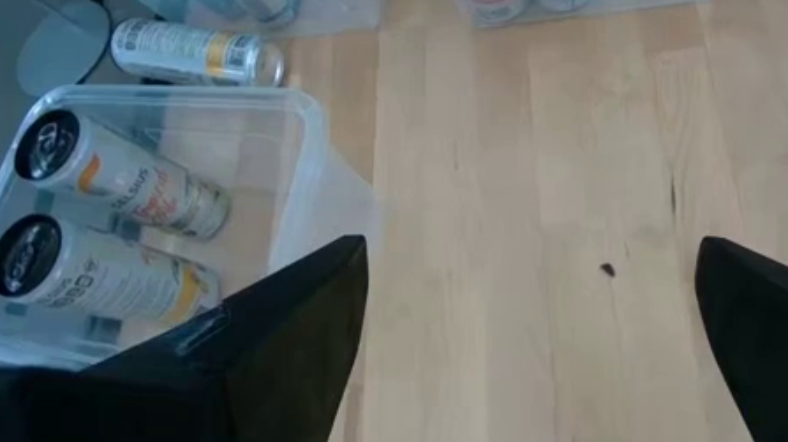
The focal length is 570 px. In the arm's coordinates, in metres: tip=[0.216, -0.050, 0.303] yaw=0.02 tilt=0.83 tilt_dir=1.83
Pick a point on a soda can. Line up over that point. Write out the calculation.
Soda can: at (62, 266)
Where the gripper would land: (598, 389)
Error right in the image ≈ -0.308 m
Error up in the image ≈ 0.065 m
Image right, in the arm's axes = (cos(yaw), sin(yaw)) = (cos(0.02), sin(0.02)) = (1.000, 0.020)
Image up, in the arm's axes = (-sin(yaw), cos(yaw)) = (-0.020, 1.000)
Move = error right × image right + error up × image up = -0.308 × (1.000, 0.020) + 0.065 × (-0.020, 1.000) = (-0.309, 0.059) m
Goal = tip + move = (0.216, -0.050) + (-0.309, 0.059) = (-0.093, 0.009) m
Length of the move = √((-0.309)² + 0.059²) = 0.315 m
Lined up to begin with (within 0.02 m)? 0.315 ≥ 0.02, so no
